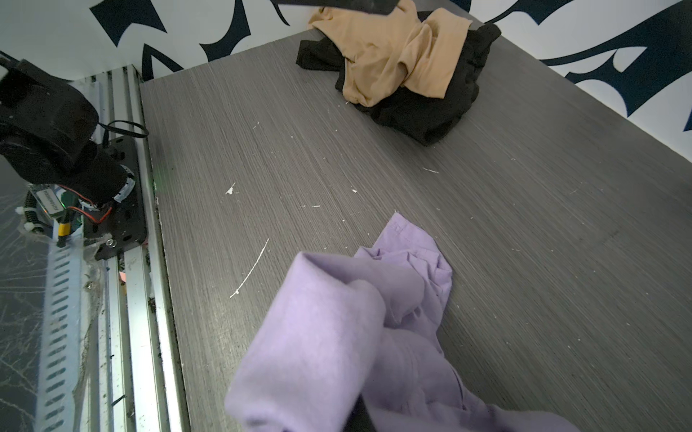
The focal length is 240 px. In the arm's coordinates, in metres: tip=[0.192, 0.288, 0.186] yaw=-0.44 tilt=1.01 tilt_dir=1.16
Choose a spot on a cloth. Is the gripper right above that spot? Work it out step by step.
Cloth: pixel (344, 341)
Where the gripper would land: (327, 356)
Error right in the image ≈ 0.006 m
Error up in the image ≈ 0.003 m
Image right, in the arm's axes = (cos(yaw), sin(yaw)) = (cos(-0.44), sin(-0.44)) = (0.905, -0.426)
Image up, in the arm's axes = (-sin(yaw), cos(yaw)) = (0.426, 0.905)
Move = error right * image right + error up * image up = 0.006 * (0.905, -0.426) + 0.003 * (0.426, 0.905) = (0.007, 0.000) m
Goal = tip + move = (0.192, 0.288) + (0.007, 0.000) = (0.199, 0.288) m
Distance to move = sqrt(0.007^2 + 0.000^2) = 0.007 m
Lined up (within 0.02 m)? 0.007 < 0.02, so yes
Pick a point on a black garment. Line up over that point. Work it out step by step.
Black garment: pixel (424, 117)
Where the gripper would land: (327, 356)
Error right in the image ≈ 0.124 m
Error up in the image ≈ 0.272 m
Image right, in the arm's axes = (cos(yaw), sin(yaw)) = (cos(-0.44), sin(-0.44)) = (0.905, -0.426)
Image up, in the arm's axes = (-sin(yaw), cos(yaw)) = (0.426, 0.905)
Move = error right * image right + error up * image up = 0.124 * (0.905, -0.426) + 0.272 * (0.426, 0.905) = (0.228, 0.193) m
Goal = tip + move = (0.192, 0.288) + (0.228, 0.193) = (0.420, 0.481) m
Distance to move = sqrt(0.228^2 + 0.193^2) = 0.299 m
Lined up before the move (within 0.02 m)? 0.299 >= 0.02, so no
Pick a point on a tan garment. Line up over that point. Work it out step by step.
Tan garment: pixel (397, 51)
Where the gripper would land: (327, 356)
Error right in the image ≈ 0.094 m
Error up in the image ≈ 0.356 m
Image right, in the arm's axes = (cos(yaw), sin(yaw)) = (cos(-0.44), sin(-0.44)) = (0.905, -0.426)
Image up, in the arm's axes = (-sin(yaw), cos(yaw)) = (0.426, 0.905)
Move = error right * image right + error up * image up = 0.094 * (0.905, -0.426) + 0.356 * (0.426, 0.905) = (0.237, 0.282) m
Goal = tip + move = (0.192, 0.288) + (0.237, 0.282) = (0.429, 0.570) m
Distance to move = sqrt(0.237^2 + 0.282^2) = 0.368 m
Lined up before the move (within 0.02 m)? 0.368 >= 0.02, so no
